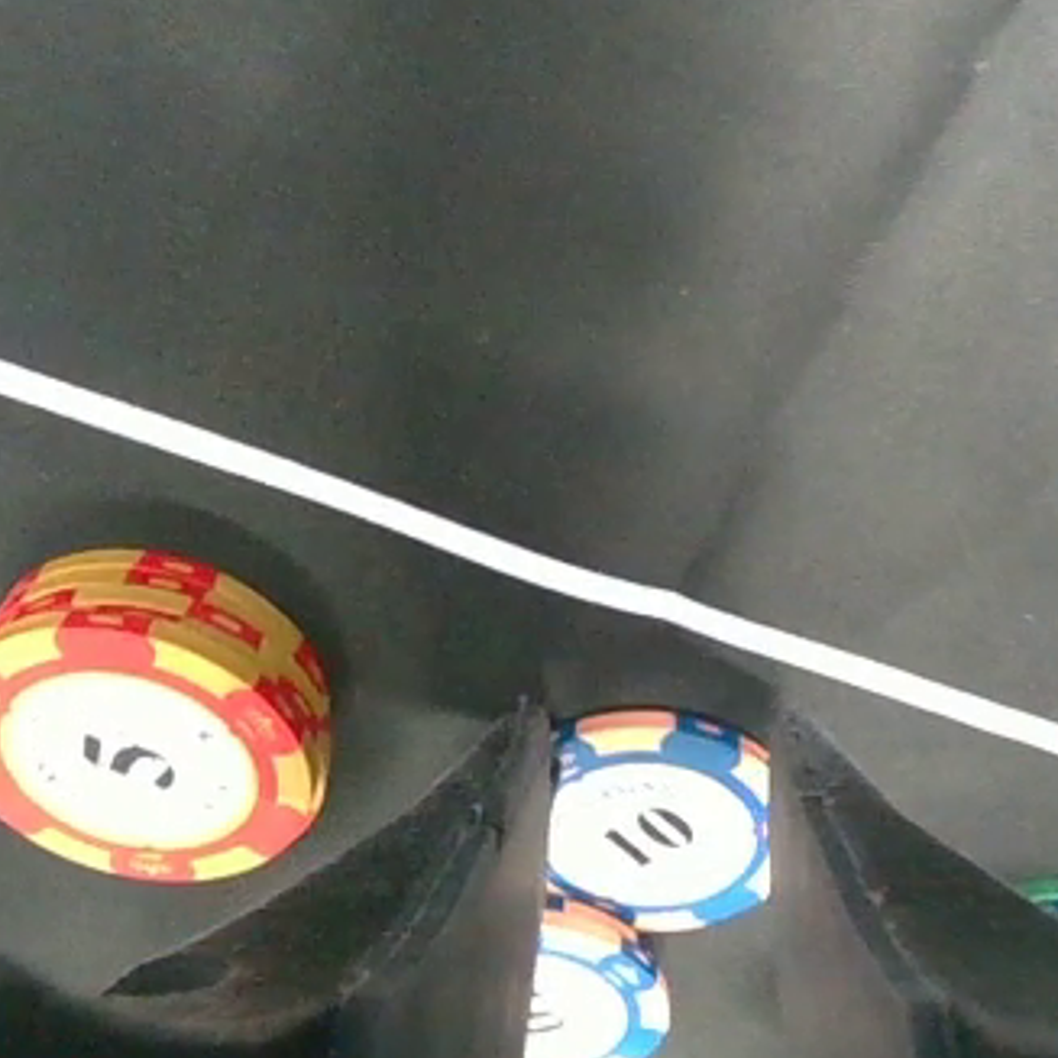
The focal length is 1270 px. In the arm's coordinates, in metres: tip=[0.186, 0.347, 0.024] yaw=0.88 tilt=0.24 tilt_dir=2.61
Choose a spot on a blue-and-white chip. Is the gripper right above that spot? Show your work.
Blue-and-white chip: pixel (661, 791)
Going straight down, the gripper lands at: (657, 721)
Offset right in the image ≈ 0.000 m
Offset up in the image ≈ -0.011 m
Image right, in the arm's axes = (cos(yaw), sin(yaw)) = (cos(0.88), sin(0.88)) = (0.637, 0.771)
Image up, in the arm's axes = (-sin(yaw), cos(yaw)) = (-0.771, 0.637)
Move = offset right · image right + offset up · image up = 0.000 · (0.637, 0.771) + (-0.011) · (-0.771, 0.637) = (0.008, -0.007) m
New position = tip + move = (0.186, 0.347) + (0.008, -0.007) = (0.194, 0.340) m
Distance to move = √(0.008² + (-0.007)²) = 0.011 m
Lined up (within 0.02 m)? 0.011 < 0.02, so yes
